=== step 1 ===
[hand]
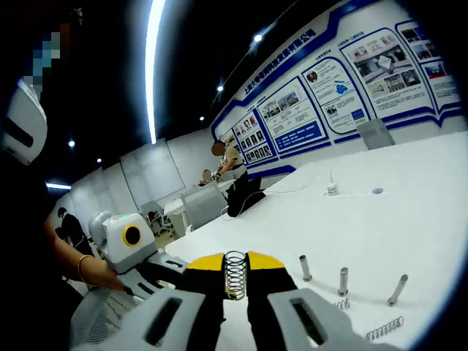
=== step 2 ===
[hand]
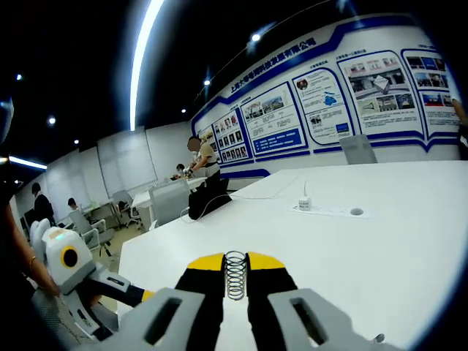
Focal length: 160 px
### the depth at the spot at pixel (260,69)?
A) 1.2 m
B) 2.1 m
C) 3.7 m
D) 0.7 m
B) 2.1 m

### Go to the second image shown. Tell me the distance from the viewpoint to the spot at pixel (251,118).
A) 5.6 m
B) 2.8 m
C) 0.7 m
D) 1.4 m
B) 2.8 m

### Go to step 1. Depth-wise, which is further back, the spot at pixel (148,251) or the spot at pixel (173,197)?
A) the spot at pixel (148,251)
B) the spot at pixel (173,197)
B) the spot at pixel (173,197)

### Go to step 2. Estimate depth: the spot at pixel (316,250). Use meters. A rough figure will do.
0.3 m

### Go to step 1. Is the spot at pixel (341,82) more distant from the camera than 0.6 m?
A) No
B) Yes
B) Yes

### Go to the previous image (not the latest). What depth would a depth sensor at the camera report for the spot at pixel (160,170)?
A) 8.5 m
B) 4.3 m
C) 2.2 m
B) 4.3 m

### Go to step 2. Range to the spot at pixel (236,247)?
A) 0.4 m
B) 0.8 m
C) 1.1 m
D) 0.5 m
A) 0.4 m

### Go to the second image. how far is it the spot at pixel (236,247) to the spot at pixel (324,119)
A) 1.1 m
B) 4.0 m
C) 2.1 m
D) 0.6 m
C) 2.1 m

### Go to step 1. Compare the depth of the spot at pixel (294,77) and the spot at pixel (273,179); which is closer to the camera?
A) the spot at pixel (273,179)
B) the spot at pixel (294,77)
B) the spot at pixel (294,77)

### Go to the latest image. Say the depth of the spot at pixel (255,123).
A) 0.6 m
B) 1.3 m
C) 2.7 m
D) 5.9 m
C) 2.7 m

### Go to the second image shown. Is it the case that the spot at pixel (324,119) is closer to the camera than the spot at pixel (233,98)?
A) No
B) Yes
B) Yes

